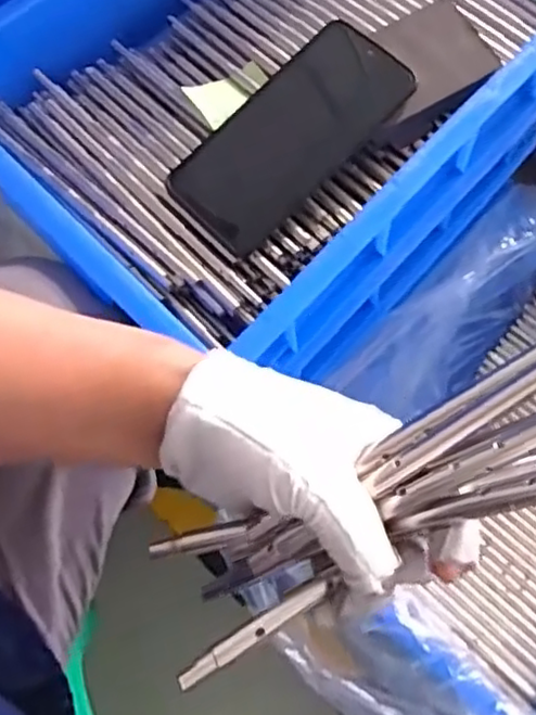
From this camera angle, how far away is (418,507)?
27.7 centimetres

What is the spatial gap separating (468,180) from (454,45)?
0.101 meters

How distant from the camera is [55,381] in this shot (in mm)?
297

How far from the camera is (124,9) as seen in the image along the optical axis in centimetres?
48.7

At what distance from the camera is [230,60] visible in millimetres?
467

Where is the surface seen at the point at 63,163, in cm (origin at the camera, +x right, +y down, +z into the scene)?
(-13.6, -13.4, 44.3)

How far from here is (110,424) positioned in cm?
30.0

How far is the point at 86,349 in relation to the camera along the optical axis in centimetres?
30.3

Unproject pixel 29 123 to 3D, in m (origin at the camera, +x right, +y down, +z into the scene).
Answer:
(-0.167, -0.168, 0.460)

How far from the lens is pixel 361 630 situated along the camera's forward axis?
24.72 inches

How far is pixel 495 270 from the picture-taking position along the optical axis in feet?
1.866

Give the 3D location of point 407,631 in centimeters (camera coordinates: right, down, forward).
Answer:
(11.6, 20.9, 61.3)

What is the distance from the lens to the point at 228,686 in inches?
29.41
